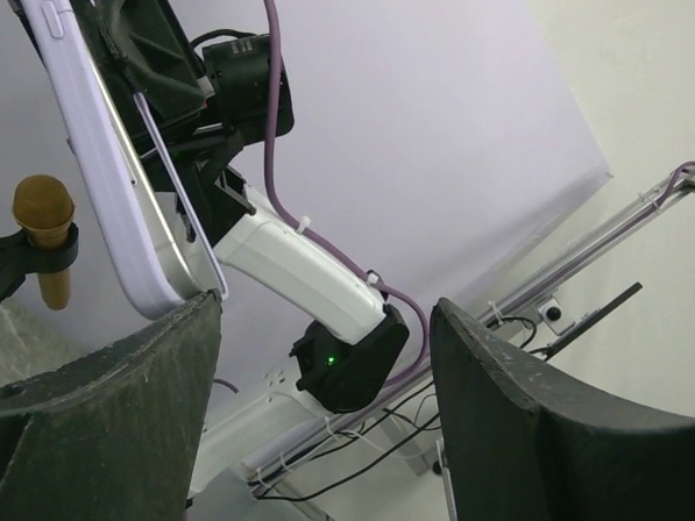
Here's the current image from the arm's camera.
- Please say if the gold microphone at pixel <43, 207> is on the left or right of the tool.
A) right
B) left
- B
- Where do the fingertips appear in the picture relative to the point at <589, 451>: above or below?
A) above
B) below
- A
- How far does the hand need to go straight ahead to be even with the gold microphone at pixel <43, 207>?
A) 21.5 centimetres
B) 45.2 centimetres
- A
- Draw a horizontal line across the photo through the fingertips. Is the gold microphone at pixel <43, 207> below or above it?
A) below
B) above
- B
